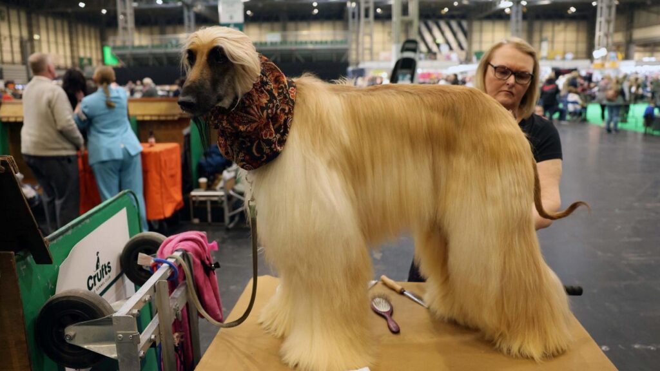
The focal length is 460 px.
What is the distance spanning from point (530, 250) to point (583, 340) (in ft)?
1.49

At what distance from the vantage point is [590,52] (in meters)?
25.7

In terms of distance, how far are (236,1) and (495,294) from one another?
329cm

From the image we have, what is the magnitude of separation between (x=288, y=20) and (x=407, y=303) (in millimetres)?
22935

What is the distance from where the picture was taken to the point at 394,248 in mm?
4273

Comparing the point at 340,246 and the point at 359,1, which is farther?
the point at 359,1

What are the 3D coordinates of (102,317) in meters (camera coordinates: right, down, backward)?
(-0.58, 0.34, -1.17)

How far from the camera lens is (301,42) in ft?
63.2

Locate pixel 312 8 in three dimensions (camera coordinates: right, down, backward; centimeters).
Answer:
(-82, -854, -2195)

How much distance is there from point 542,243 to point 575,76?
12552mm

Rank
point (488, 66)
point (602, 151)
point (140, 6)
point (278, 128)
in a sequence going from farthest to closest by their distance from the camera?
point (140, 6) > point (602, 151) > point (488, 66) > point (278, 128)

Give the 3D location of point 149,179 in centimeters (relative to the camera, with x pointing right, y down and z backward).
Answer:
(-177, -6, -448)

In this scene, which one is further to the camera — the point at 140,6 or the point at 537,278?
the point at 140,6

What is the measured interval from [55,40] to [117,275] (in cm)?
1360

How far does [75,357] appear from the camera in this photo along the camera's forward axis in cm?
123

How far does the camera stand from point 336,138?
4.46ft

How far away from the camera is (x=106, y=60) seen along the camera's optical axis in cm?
1457

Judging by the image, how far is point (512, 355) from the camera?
1.50m

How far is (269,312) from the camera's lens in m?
1.74

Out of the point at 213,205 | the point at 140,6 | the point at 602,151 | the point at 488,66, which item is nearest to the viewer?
the point at 488,66

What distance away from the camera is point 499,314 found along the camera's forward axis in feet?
4.86

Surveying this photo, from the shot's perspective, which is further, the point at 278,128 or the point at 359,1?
the point at 359,1

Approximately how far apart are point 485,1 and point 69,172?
23.5m
